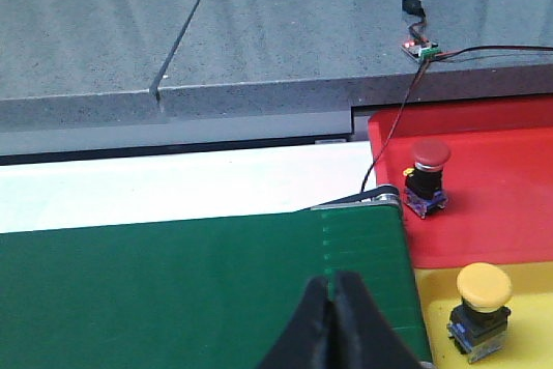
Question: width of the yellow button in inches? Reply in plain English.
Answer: My estimate is 1.4 inches.

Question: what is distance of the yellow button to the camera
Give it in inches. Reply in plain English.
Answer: 14.0 inches.

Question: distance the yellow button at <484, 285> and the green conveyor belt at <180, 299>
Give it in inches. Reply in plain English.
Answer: Straight line: 8.7 inches.

